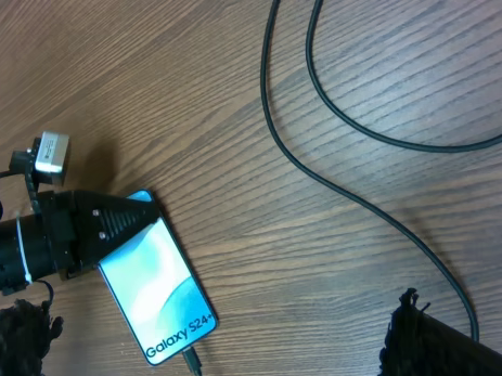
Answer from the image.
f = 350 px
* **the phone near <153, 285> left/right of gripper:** Left
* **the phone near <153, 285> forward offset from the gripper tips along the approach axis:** 210 mm
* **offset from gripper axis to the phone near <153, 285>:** Left: 69 mm, down: 159 mm
